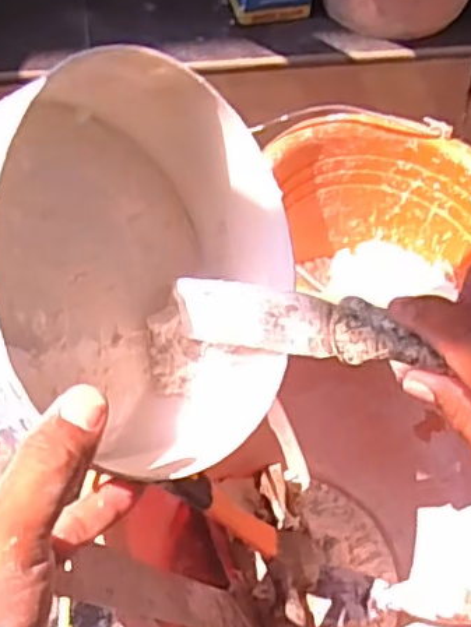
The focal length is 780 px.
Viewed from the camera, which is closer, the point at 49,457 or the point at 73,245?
the point at 49,457

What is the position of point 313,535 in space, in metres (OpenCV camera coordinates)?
(0.065, 0.185, 0.644)

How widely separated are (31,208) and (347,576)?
0.385m

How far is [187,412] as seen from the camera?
0.389 m

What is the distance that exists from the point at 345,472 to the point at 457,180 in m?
0.292

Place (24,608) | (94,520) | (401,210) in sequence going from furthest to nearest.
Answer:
1. (401,210)
2. (94,520)
3. (24,608)

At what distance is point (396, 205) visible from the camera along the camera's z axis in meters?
0.779

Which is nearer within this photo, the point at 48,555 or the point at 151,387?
the point at 48,555

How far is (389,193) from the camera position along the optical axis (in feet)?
2.536

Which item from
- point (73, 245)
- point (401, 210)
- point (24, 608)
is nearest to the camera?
point (24, 608)

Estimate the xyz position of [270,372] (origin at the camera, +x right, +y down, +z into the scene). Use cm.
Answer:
(1.7, 2.9, 38.5)

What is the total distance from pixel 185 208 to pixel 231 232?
2.9 cm

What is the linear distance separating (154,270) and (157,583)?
188 millimetres

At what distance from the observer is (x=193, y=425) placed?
1.249 ft

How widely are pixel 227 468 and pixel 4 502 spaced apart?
421mm

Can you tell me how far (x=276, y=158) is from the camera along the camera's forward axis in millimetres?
701

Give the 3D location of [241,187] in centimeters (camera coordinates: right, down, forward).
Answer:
(0.3, -6.4, 40.5)

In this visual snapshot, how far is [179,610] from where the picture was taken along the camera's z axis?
460 mm

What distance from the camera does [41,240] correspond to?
13.95 inches

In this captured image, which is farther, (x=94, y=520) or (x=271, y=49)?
(x=271, y=49)

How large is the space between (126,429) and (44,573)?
132 millimetres

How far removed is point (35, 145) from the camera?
0.355 meters

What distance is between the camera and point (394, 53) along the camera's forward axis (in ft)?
2.744
